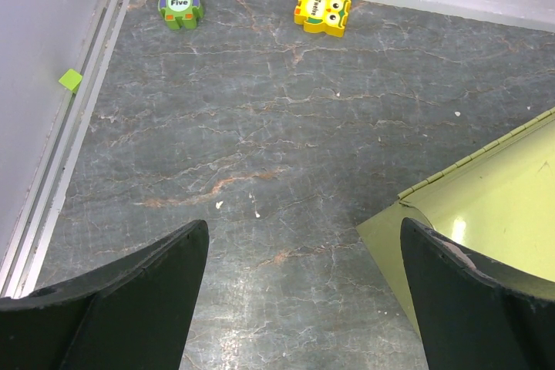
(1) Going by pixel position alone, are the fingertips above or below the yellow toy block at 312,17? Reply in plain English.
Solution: The fingertips appear below the yellow toy block at 312,17 in the picture.
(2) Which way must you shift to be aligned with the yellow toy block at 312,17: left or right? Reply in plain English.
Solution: The yellow toy block at 312,17? right.
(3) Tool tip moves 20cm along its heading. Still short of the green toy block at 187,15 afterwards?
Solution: yes
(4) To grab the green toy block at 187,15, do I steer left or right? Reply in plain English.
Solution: Hmm, left.
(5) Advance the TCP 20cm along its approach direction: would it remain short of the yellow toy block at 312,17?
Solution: yes
